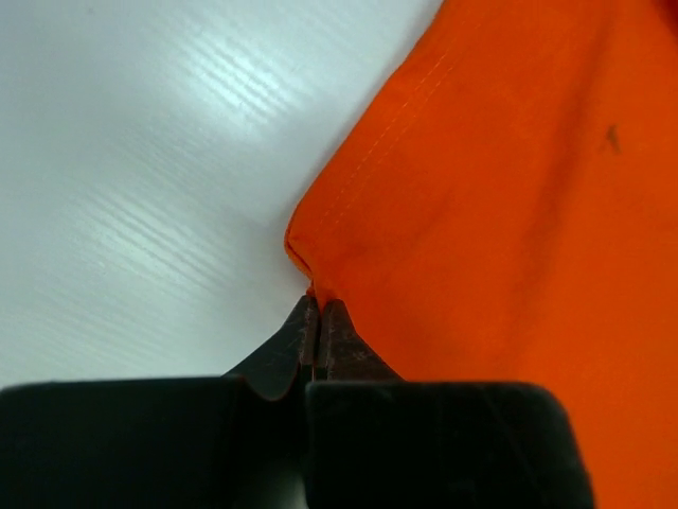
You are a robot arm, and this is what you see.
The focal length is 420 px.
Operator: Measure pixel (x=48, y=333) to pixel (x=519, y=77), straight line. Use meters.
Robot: Estimated: 0.225 meters.
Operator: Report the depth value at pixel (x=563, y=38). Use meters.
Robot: Close to 0.166 meters.
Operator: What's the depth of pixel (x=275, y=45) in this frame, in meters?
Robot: Close to 0.156 meters.
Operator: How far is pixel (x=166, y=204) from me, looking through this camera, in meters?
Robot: Estimated at 0.167 meters.
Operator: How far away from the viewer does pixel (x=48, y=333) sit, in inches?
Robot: 6.9 inches, roughly.
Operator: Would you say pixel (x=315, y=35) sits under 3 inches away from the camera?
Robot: No.
